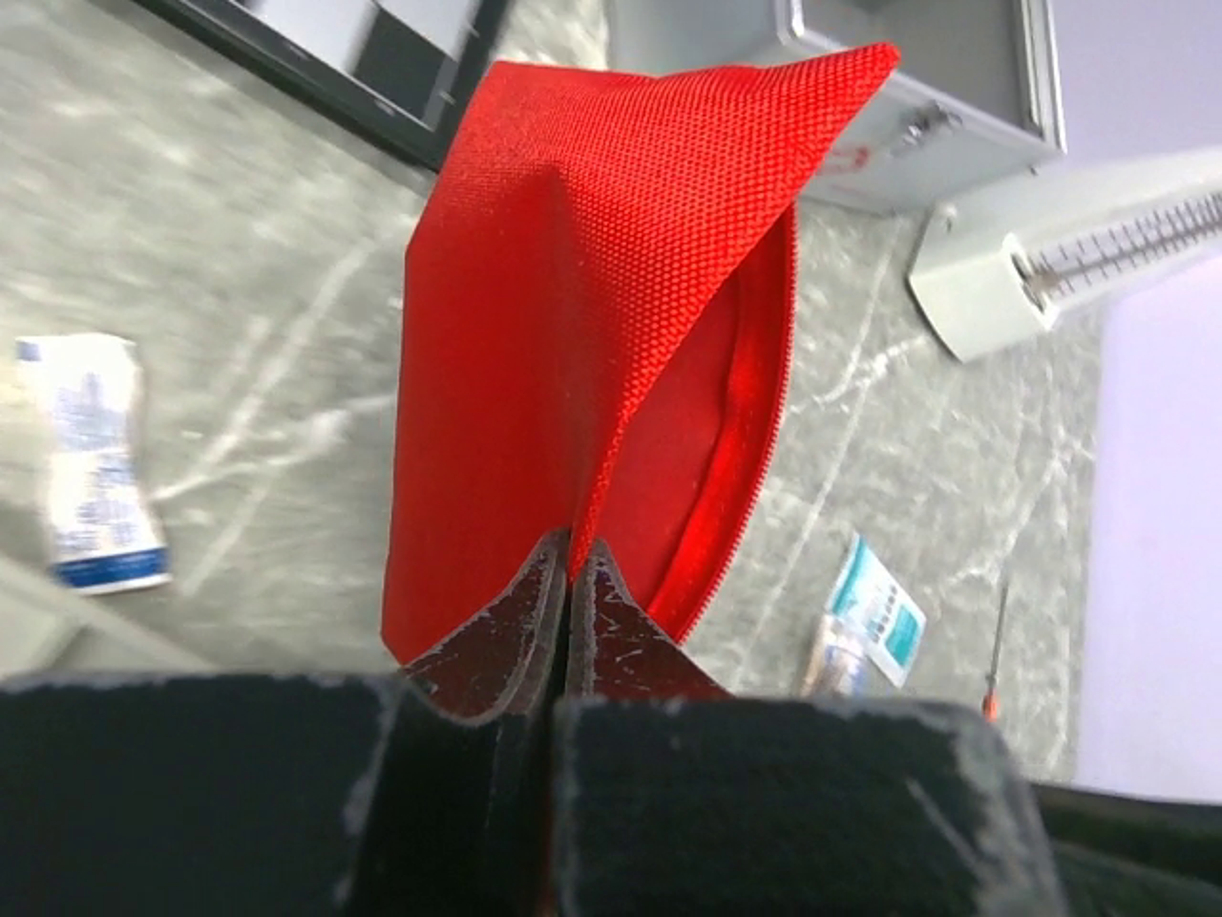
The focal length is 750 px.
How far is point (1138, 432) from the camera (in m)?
0.747
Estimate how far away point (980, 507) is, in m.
0.592
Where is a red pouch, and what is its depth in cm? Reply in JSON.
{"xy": [600, 287], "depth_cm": 11.9}
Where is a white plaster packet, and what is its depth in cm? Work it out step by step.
Pixel: (83, 377)
Opposite edges: (75, 336), (112, 591)
Span in pixels = √((112 - 75)² + (591 - 336)²) = 258 px
Actual span ≈ 8.3 cm
Distance = focal length · actual span / span in pixels = 750 · 8.3 / 258 = 24.1 cm
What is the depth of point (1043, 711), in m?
0.636
